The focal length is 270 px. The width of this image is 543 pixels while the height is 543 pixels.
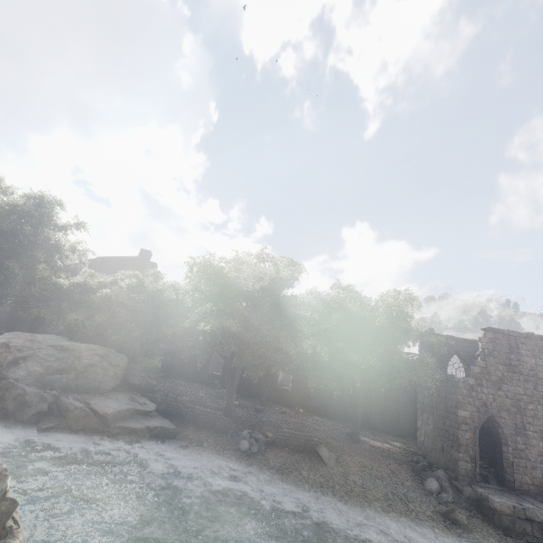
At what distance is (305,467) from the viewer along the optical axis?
49.0ft

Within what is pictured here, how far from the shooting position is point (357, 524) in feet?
38.2

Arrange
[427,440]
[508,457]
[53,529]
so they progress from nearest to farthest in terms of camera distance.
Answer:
1. [53,529]
2. [508,457]
3. [427,440]

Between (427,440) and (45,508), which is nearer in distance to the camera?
(45,508)

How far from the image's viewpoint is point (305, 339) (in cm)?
1731

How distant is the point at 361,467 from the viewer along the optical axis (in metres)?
16.2

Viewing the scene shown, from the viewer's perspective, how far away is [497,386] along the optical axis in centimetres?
1797

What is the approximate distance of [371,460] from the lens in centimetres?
1736

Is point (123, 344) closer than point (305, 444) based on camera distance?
No

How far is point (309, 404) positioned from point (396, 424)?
9747mm

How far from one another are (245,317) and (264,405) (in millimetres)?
12161

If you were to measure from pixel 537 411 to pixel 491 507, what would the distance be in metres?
7.12

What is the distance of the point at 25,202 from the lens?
2228 centimetres

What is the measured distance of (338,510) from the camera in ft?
40.2

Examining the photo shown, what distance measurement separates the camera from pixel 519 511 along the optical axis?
1402cm

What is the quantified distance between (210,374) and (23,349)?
823 inches

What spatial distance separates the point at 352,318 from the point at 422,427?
35.1 ft

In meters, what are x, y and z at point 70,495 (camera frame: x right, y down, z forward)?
(-7.15, 7.96, 9.67)

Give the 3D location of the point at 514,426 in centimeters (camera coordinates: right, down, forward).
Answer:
(1537, 979, 1717)

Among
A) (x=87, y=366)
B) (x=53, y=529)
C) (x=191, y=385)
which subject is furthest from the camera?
(x=191, y=385)

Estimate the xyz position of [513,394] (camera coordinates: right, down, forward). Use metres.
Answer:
(15.84, 8.02, 17.75)

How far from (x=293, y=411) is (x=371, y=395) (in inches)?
383

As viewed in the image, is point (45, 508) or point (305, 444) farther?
point (305, 444)
